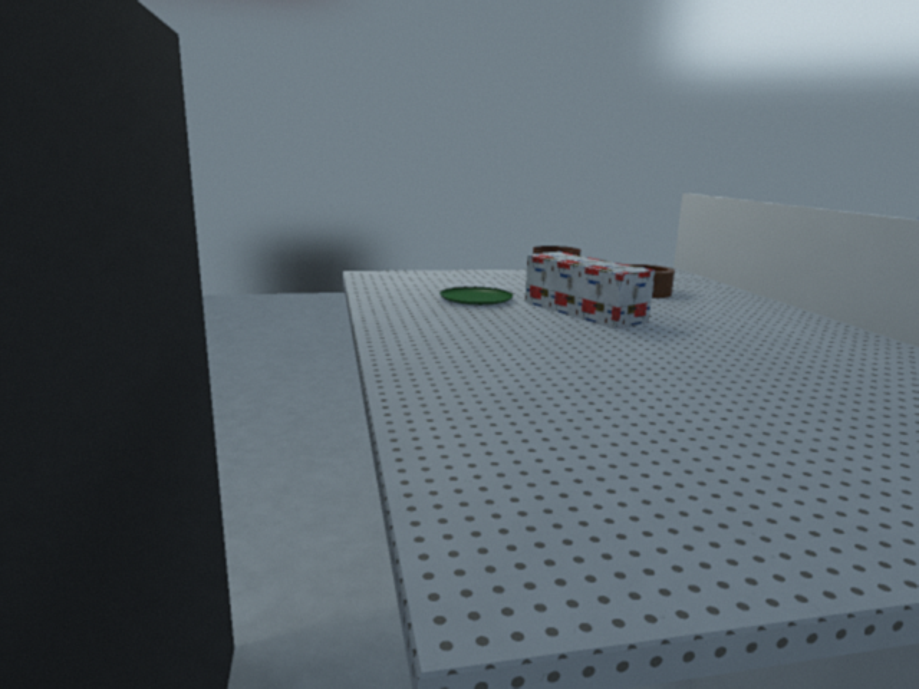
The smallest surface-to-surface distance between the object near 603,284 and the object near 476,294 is 2.0 cm.
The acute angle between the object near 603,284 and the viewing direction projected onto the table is 36 deg.
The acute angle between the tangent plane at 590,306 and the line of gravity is 0 deg.
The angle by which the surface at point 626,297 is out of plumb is 0 deg.
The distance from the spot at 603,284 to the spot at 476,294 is 26.7 cm.
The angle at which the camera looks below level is 17 deg.
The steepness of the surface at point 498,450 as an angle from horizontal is 0 deg.
